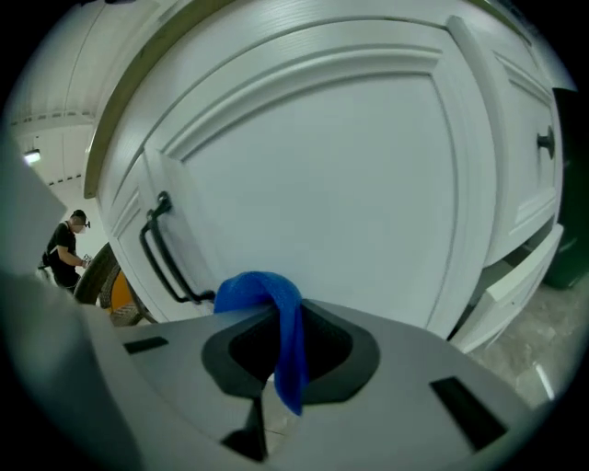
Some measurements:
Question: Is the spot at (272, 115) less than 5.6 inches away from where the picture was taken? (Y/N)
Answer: Y

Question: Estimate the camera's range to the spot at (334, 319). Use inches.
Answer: Estimated at 2.8 inches.

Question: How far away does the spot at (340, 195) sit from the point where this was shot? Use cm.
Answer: 8.1 centimetres, roughly.

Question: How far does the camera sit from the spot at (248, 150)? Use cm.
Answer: It's about 8.0 centimetres away.

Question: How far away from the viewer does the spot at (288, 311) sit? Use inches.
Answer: Looks like 3.7 inches.

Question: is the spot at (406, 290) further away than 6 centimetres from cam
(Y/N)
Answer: Y

